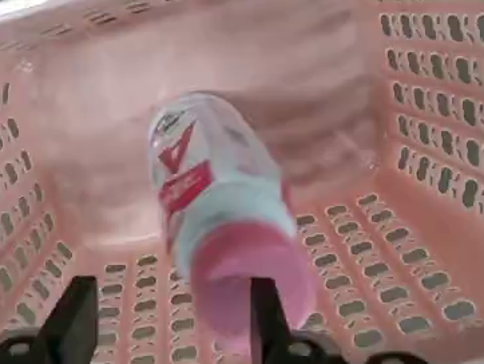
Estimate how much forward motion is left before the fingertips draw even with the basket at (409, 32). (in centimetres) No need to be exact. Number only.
15
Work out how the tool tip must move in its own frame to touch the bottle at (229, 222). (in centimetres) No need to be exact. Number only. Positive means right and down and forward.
(2, -2, 1)
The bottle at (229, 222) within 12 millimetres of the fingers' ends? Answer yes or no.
No.
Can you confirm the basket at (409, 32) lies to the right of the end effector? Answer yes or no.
Yes.
